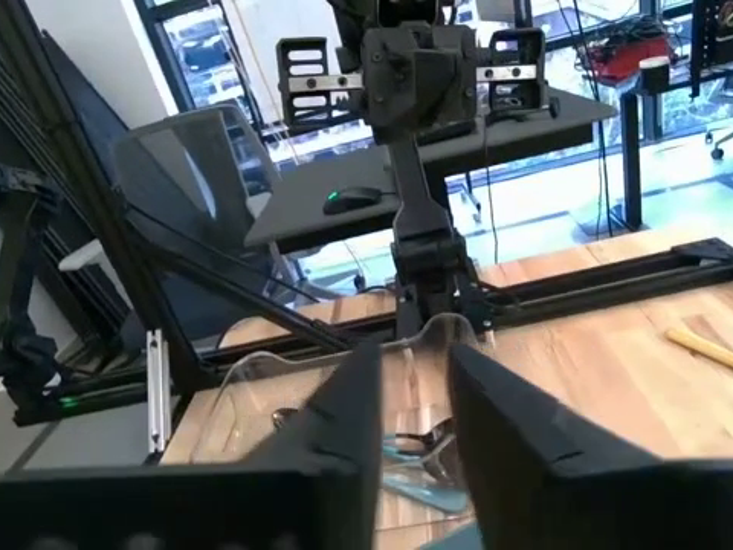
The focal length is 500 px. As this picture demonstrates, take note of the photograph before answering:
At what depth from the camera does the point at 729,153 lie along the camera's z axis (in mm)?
3015

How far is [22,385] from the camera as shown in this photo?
0.705 metres

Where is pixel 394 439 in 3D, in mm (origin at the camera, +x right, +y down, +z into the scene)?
(30, 169, 509)

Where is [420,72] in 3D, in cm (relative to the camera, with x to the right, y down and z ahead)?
(3.3, -12.3, 29.9)

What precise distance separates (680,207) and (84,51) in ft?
11.320

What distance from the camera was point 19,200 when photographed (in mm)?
716

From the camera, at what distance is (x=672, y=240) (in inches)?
27.30

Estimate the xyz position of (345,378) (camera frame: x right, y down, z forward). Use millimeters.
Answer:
(-3, 17, 84)

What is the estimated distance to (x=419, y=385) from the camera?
1.891 ft

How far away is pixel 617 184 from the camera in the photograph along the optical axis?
2786mm

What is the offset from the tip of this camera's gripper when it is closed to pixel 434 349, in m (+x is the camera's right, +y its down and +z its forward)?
(0.071, 0.073, 0.502)

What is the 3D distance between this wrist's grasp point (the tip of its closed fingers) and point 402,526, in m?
0.370

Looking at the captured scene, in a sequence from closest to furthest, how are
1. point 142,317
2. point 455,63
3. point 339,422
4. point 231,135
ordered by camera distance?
1. point 339,422
2. point 455,63
3. point 142,317
4. point 231,135

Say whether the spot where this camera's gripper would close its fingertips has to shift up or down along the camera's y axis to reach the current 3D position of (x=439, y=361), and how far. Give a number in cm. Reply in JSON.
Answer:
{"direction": "down", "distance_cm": 8.7}

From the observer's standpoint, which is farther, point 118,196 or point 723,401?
point 118,196

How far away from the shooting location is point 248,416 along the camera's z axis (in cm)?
60.7

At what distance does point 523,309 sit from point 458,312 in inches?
3.59

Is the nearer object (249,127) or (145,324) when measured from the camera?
(145,324)

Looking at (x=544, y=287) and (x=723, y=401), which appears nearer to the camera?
(x=723, y=401)

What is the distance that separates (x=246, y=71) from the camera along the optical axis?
114.15 inches

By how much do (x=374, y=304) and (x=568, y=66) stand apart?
2.793 m

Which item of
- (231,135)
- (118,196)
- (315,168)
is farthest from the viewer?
(231,135)

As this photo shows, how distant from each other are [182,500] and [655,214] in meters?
3.000

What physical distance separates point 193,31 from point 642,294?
3.313 m

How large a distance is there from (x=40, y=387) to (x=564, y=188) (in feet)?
9.940

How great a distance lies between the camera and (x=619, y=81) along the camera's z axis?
7.058ft

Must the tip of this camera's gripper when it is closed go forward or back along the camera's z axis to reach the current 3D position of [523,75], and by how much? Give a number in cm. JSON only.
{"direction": "forward", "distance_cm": 24.3}
